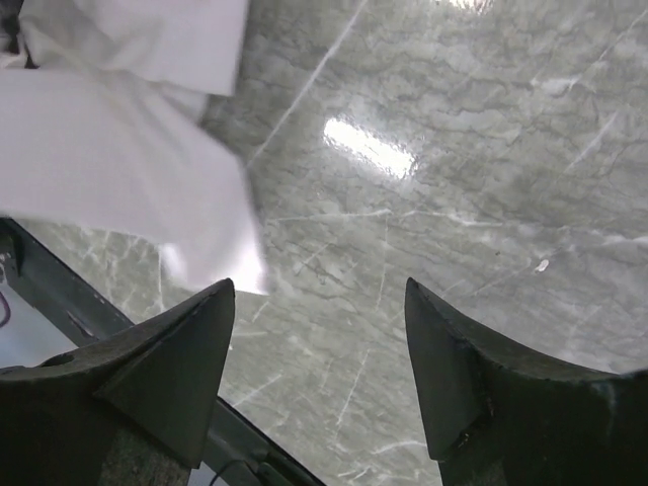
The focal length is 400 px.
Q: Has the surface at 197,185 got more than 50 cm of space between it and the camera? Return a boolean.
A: false
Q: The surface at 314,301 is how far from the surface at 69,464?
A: It's about 22.1 cm.
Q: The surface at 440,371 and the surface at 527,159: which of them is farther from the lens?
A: My answer is the surface at 527,159.
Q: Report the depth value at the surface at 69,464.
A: I'd say 6.2 cm.
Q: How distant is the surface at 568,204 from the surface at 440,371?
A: Just about 12.5 cm.
